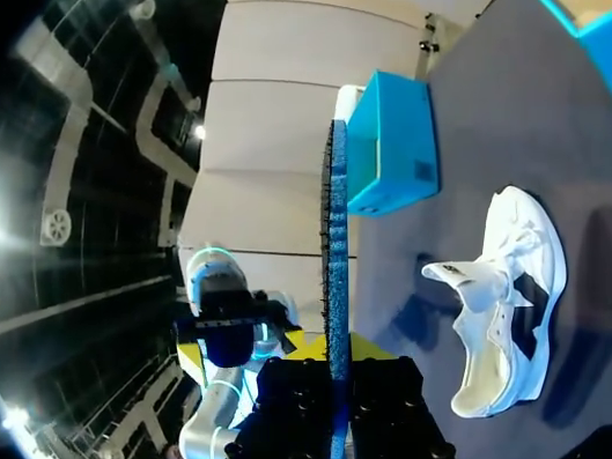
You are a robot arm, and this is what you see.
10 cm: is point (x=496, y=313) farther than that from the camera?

Yes

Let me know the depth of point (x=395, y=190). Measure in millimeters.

It's about 491 mm away.

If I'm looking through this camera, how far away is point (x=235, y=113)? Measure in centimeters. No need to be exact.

About 185 cm from the camera.

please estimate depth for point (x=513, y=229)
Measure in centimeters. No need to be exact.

The camera is 19 cm from point (x=513, y=229).

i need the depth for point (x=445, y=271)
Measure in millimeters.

Close to 190 mm.

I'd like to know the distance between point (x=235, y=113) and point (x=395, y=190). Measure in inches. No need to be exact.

They're about 72 in apart.

